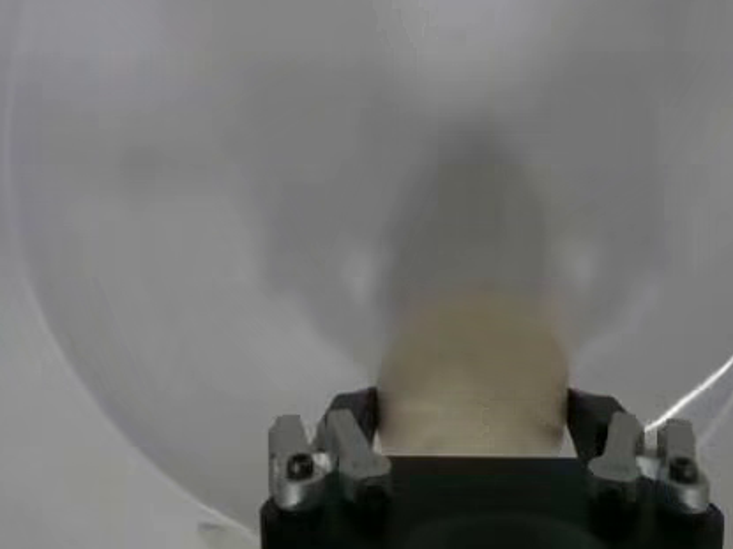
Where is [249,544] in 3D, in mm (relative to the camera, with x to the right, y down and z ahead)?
(-49, 116, 258)

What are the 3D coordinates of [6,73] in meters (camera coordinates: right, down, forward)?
(-0.141, -0.080, 0.248)

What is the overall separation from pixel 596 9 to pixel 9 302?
270mm

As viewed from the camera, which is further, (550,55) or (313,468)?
(550,55)

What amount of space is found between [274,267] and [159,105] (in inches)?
3.08

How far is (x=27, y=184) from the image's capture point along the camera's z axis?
0.783ft

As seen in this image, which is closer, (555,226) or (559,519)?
(559,519)

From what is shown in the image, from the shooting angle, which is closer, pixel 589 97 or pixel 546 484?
pixel 546 484

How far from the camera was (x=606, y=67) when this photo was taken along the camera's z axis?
235 mm

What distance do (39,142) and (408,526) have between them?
198mm

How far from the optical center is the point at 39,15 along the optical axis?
0.226 meters

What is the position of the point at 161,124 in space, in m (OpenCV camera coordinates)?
(-0.080, -0.060, 0.242)

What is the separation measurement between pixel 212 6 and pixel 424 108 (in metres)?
0.093

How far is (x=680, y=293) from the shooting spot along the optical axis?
9.62 inches

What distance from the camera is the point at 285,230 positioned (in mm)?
247

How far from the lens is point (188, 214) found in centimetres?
24.6

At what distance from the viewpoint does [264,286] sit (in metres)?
0.249

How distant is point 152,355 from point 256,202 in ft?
0.249

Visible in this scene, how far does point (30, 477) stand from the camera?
0.258 metres

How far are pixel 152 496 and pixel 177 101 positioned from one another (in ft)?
0.539

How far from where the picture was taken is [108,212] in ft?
0.800
